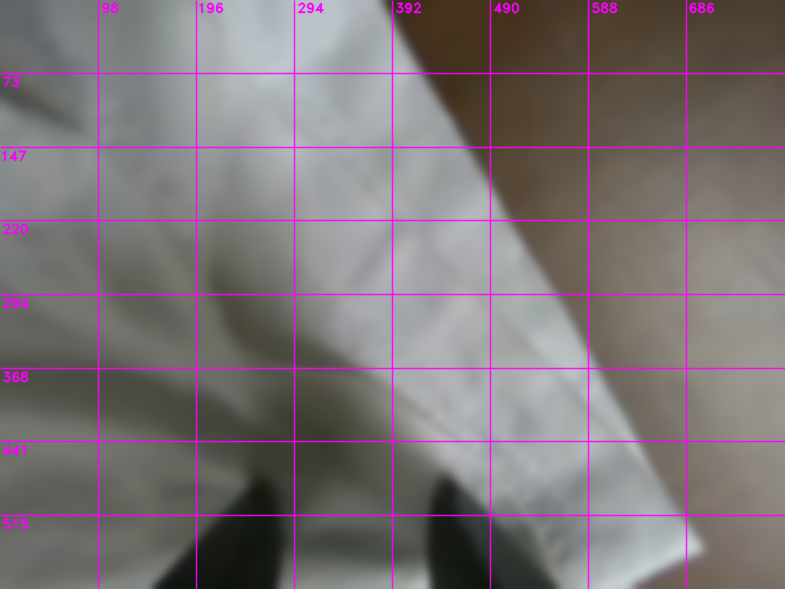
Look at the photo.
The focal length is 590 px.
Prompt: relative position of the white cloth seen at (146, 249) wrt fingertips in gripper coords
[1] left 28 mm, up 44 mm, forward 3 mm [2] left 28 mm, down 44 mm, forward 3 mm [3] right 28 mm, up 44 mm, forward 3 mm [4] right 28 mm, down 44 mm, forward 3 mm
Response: [1]

